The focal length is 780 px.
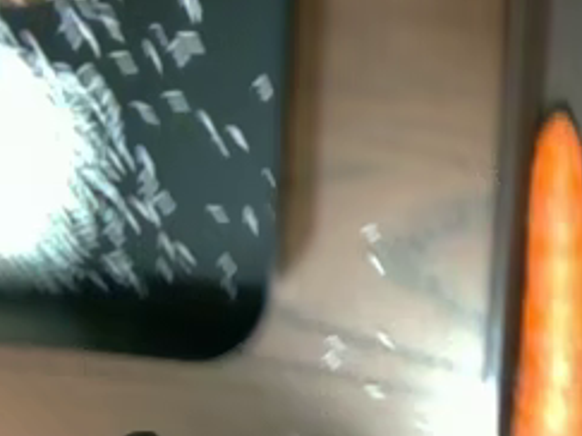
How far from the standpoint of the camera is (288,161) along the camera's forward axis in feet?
0.964

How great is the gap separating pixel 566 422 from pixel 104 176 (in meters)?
0.190

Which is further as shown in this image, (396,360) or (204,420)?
(204,420)

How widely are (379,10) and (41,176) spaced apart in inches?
5.58

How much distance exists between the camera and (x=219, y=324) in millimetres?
305

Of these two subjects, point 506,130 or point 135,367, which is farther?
point 135,367

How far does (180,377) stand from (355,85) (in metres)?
0.133

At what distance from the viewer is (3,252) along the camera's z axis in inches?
12.91

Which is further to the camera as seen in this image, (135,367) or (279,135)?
(135,367)

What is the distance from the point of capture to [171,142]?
30.1cm

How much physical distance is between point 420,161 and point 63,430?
0.591 feet

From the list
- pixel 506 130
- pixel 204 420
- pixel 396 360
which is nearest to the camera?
pixel 506 130

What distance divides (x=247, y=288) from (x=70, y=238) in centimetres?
7.1

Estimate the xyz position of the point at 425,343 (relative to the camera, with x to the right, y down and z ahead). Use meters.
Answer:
(0.051, 0.048, 0.292)

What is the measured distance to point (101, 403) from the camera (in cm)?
33.1

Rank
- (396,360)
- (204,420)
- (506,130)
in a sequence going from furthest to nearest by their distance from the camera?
1. (204,420)
2. (396,360)
3. (506,130)

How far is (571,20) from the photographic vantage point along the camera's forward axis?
257 mm

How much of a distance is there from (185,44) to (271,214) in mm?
69

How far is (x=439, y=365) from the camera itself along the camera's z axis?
0.292 metres

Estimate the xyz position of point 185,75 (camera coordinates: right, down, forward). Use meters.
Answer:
(-0.036, -0.052, 0.295)

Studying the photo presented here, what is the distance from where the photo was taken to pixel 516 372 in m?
0.269

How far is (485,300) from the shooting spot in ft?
0.928

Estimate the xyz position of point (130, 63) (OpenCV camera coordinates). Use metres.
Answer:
(-0.056, -0.056, 0.300)
